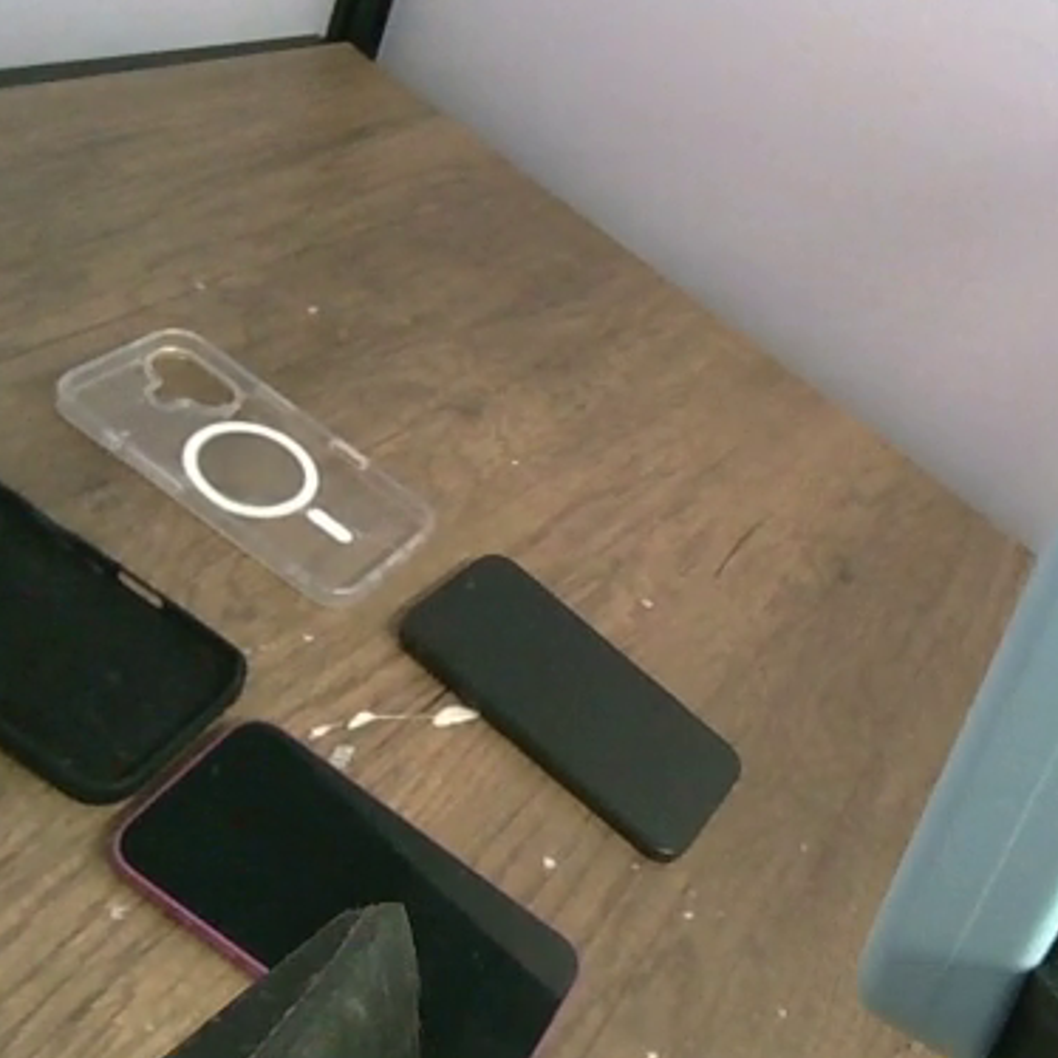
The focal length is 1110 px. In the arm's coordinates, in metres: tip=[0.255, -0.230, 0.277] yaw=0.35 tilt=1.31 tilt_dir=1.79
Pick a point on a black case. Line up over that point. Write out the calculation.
Black case: at (12, 626)
Going straight down, the gripper lands: below the image
Error right in the image ≈ -0.133 m
Error up in the image ≈ 0.218 m
Image right, in the arm's axes = (cos(yaw), sin(yaw)) = (cos(0.35), sin(0.35)) = (0.939, 0.343)
Image up, in the arm's axes = (-sin(yaw), cos(yaw)) = (-0.343, 0.939)
Move = error right × image right + error up × image up = -0.133 × (0.939, 0.343) + 0.218 × (-0.343, 0.939) = (-0.200, 0.159) m
Goal = tip + move = (0.255, -0.230) + (-0.200, 0.159) = (0.055, -0.071) m
Distance to move = √((-0.200)² + 0.159²) = 0.256 m
Lined up before moving (within 0.02 m)? 0.256 ≥ 0.02, so no
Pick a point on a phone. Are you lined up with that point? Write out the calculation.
Phone: at (516, 654)
Going straight down, the gripper lands: below the image
Error right in the image ≈ 0.039 m
Error up in the image ≈ 0.273 m
Image right, in the arm's axes = (cos(yaw), sin(yaw)) = (cos(0.35), sin(0.35)) = (0.939, 0.343)
Image up, in the arm's axes = (-sin(yaw), cos(yaw)) = (-0.343, 0.939)
Move = error right × image right + error up × image up = 0.039 × (0.939, 0.343) + 0.273 × (-0.343, 0.939) = (-0.057, 0.270) m
Goal = tip + move = (0.255, -0.230) + (-0.057, 0.270) = (0.198, 0.040) m
Distance to move = √((-0.057)² + 0.270²) = 0.276 m
Lined up (within 0.02 m)? 0.276 ≥ 0.02, so no
